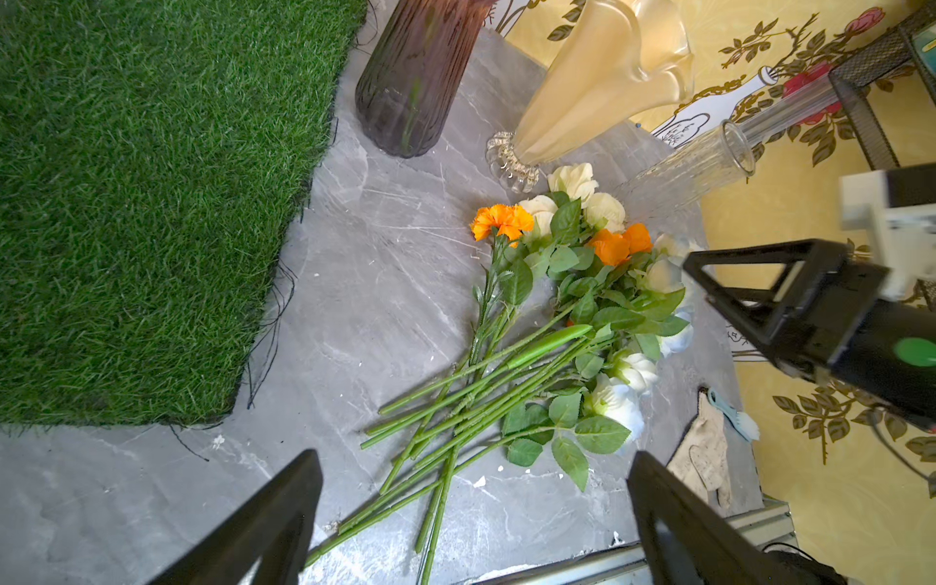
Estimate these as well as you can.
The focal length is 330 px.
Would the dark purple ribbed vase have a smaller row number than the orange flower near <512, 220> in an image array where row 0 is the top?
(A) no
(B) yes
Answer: (B)
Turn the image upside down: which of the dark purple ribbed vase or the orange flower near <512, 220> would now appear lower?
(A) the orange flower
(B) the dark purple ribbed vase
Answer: (B)
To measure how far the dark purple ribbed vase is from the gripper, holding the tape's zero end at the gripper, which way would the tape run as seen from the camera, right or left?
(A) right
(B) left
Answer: (B)
